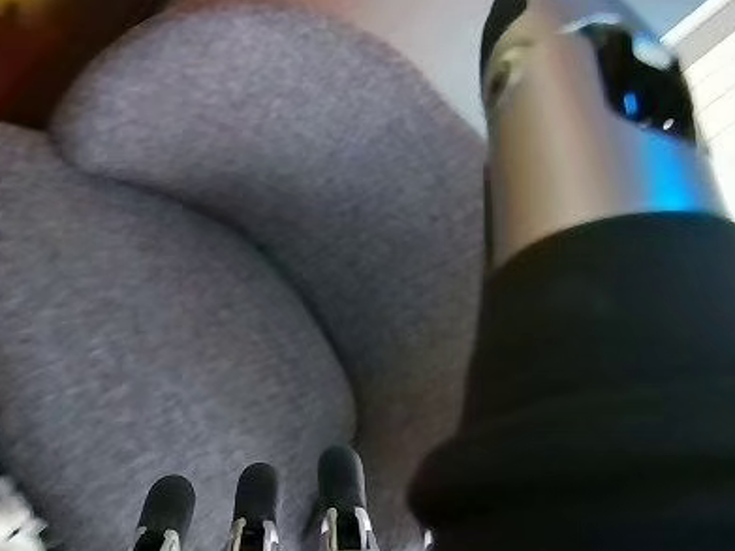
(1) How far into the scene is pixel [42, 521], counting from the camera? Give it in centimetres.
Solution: 39.0cm
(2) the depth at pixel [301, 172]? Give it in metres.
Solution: 0.865m
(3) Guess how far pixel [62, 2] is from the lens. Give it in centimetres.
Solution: 104.1cm
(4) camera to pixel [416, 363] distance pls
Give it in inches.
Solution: 32.4in
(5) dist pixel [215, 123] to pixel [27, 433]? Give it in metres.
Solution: 0.459m
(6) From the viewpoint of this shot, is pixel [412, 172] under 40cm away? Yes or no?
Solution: no
